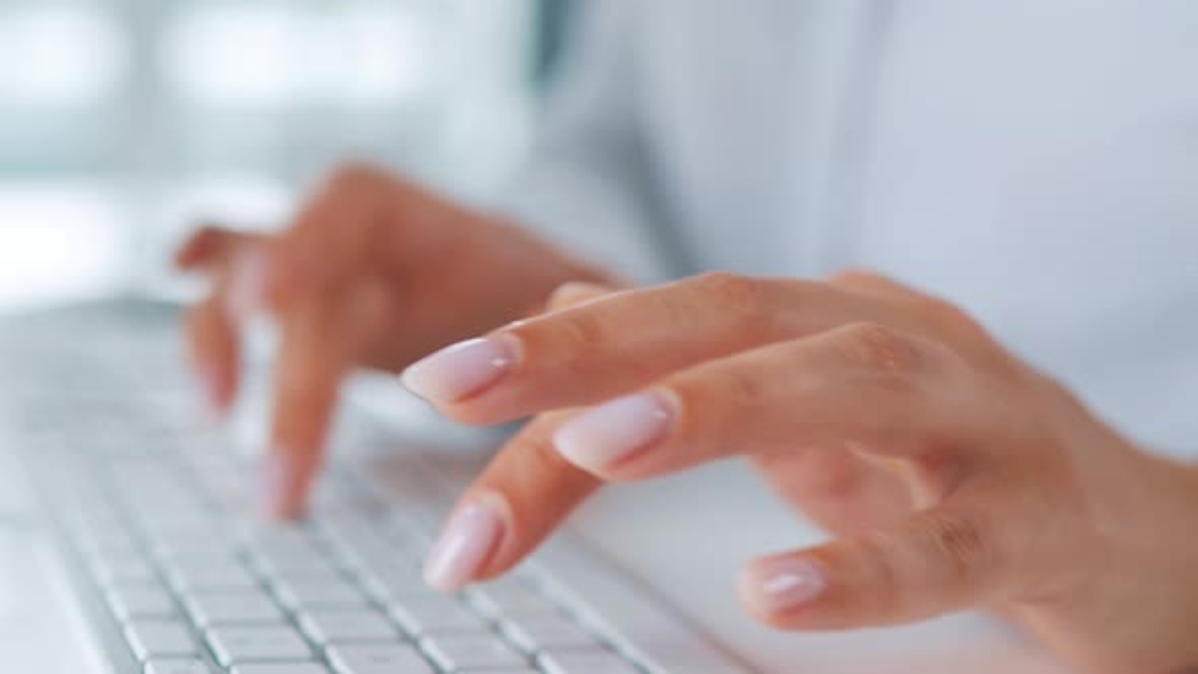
How long would the keyboard key at (256, 644) be if I held it up to a ruler? 0.015 m
